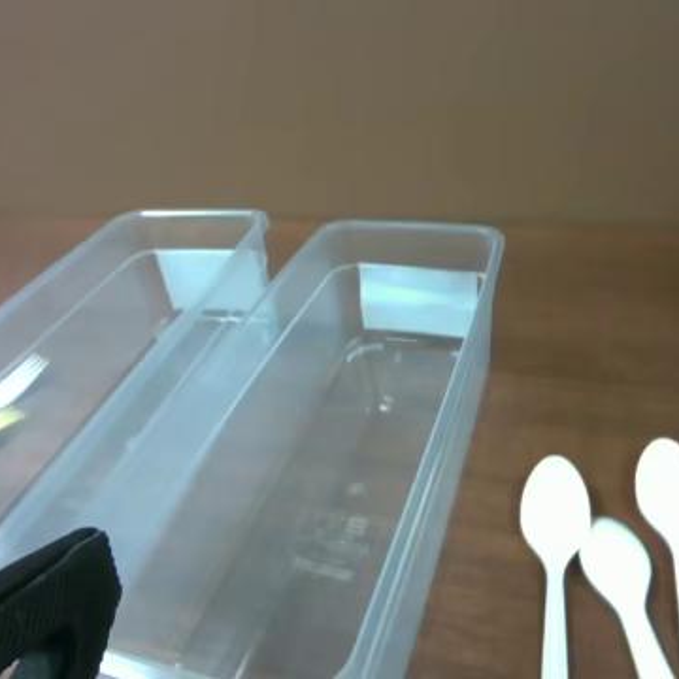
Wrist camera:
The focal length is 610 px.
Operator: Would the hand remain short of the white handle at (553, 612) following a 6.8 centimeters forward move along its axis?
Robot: yes
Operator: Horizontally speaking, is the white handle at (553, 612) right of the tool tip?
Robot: yes
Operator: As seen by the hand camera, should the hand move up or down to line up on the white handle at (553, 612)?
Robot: down
